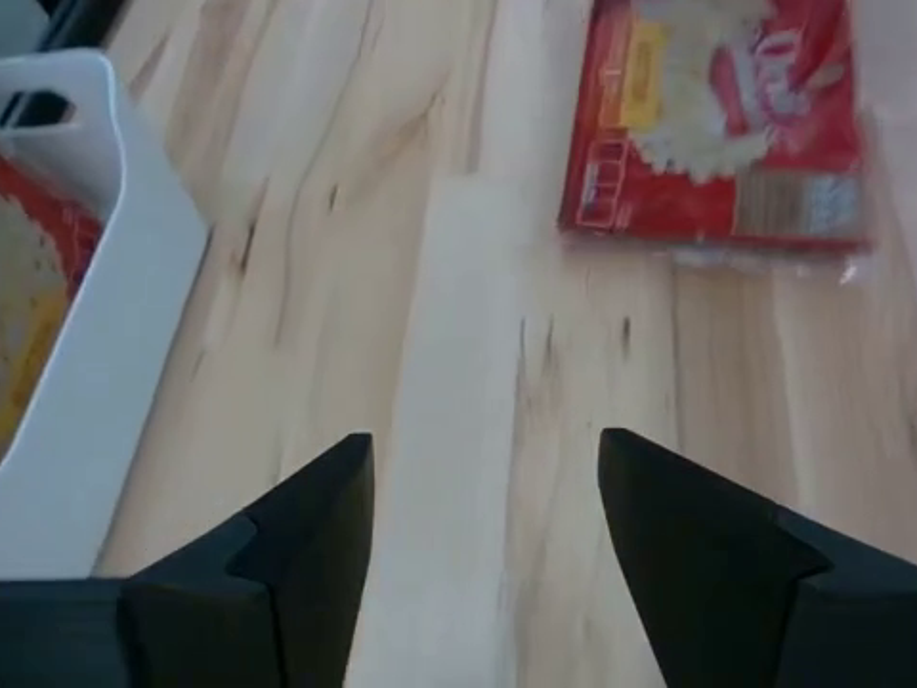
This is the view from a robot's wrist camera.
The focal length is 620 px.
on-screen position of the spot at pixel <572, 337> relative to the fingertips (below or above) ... Above.
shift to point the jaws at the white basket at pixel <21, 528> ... Left: 132mm, then down: 57mm.
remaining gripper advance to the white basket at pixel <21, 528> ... 57mm.
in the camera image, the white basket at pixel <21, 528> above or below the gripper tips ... Below.
